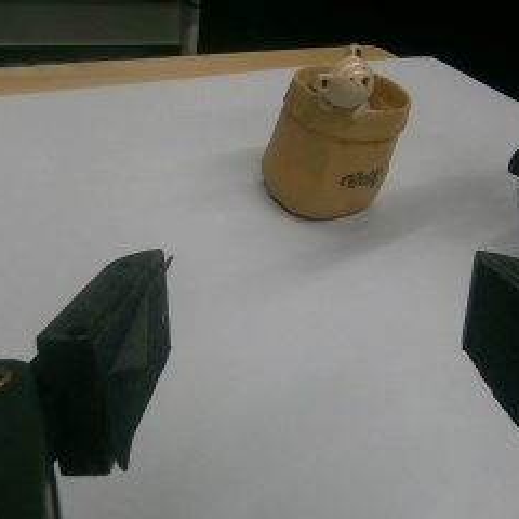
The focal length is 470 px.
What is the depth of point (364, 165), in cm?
29.1
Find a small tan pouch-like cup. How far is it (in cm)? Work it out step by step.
Location: (327, 154)
Opposite edges: (277, 123), (387, 162)
Size in the image = sqrt((387 - 277)^2 + (162 - 123)^2) = 117 px
Actual size ≈ 7.4 cm
Depth = focal length * actual size / size in the image = 470 * 7.4 / 117 = 29.7 cm
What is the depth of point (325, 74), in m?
0.250
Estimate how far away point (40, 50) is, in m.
1.516
